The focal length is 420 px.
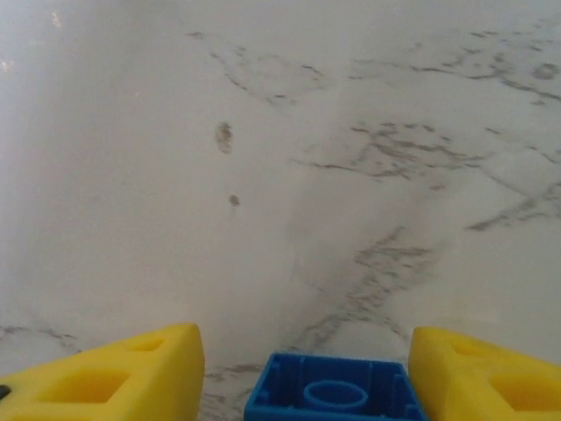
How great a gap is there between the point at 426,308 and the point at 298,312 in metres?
0.031

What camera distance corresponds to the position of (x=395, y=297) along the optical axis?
0.099 metres

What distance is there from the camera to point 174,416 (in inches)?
3.11

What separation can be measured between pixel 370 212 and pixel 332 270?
0.055ft

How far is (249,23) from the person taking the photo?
4.18 inches

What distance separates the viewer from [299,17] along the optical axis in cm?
10.5

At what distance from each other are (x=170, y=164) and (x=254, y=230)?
2.7 centimetres

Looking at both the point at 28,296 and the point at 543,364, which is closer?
the point at 543,364

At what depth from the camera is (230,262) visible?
4.12 inches

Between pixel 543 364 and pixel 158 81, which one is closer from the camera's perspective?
pixel 543 364

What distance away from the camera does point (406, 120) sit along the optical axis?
100 millimetres

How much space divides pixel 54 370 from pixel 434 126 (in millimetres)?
93

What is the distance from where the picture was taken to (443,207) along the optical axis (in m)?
0.098

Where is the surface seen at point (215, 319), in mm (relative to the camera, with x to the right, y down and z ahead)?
(-16, 27, 105)

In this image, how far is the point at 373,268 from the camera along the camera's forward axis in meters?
0.100

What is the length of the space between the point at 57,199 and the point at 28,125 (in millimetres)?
21

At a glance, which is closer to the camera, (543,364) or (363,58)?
(543,364)

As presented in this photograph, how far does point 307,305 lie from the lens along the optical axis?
0.334 ft

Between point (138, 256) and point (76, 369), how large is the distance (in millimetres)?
38

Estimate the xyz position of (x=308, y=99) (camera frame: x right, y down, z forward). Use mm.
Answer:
(7, -27, 104)

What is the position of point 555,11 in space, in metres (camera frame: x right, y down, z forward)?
(0.065, -0.047, 0.096)
